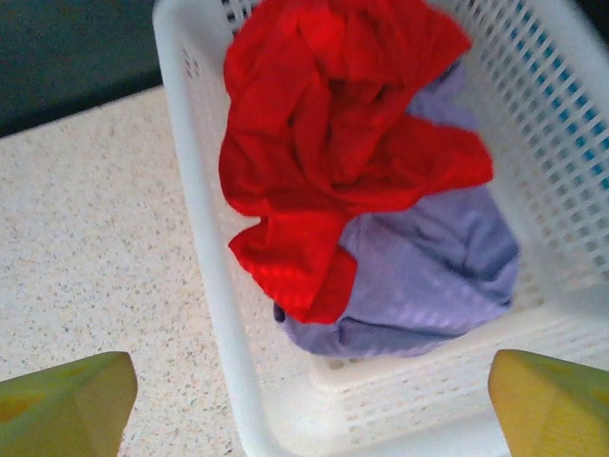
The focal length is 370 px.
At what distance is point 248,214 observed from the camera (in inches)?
9.63

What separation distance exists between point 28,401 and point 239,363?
0.13 meters

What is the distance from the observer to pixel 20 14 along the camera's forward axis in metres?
0.29

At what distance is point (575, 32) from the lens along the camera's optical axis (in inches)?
8.80

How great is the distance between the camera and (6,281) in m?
0.34

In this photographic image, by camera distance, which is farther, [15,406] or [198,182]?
[198,182]

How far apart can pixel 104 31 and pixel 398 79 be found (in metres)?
0.26

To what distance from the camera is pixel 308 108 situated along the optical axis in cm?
25.6

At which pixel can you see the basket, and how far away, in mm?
(190, 190), 224 mm

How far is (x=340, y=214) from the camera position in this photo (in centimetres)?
23.0

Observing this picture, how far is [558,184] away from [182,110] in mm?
263

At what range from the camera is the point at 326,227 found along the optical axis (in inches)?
8.96

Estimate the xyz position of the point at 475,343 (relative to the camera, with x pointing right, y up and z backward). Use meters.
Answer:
(0.126, -0.082, -0.275)

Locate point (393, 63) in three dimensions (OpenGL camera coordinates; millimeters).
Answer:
(57, 110, -241)

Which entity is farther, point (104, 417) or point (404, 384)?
point (404, 384)

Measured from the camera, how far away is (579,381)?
0.237 feet

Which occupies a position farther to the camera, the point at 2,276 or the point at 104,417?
the point at 2,276

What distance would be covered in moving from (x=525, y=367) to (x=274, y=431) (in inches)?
5.59
